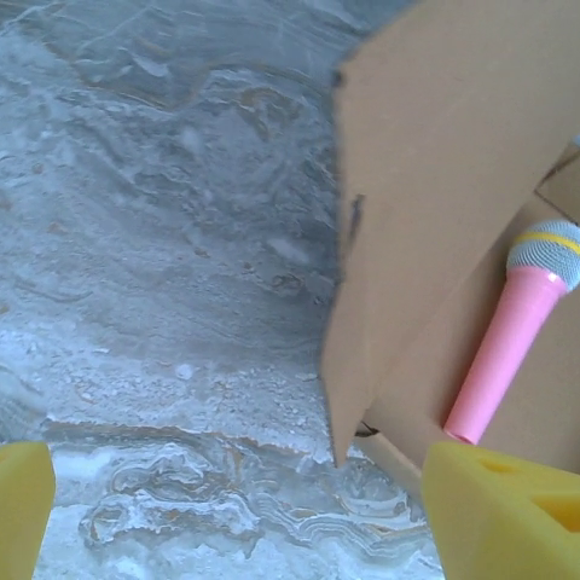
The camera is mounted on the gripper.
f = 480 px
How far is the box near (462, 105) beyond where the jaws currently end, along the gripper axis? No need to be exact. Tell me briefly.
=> 4 inches forward.
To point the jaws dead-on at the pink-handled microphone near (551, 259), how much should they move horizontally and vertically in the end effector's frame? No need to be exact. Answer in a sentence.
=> The gripper should go 9 inches right and 2 inches down.
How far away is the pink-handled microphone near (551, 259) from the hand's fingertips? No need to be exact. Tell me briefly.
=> 13 inches, roughly.
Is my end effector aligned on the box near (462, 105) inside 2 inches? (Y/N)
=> N
